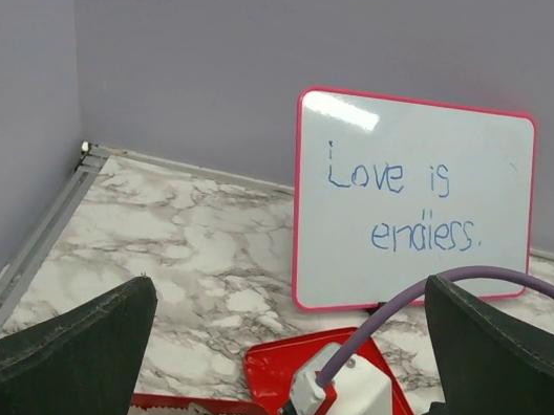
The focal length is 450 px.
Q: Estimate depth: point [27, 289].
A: Around 22.0 inches
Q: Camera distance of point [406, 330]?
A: Around 25.4 inches
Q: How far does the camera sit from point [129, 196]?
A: Around 28.5 inches
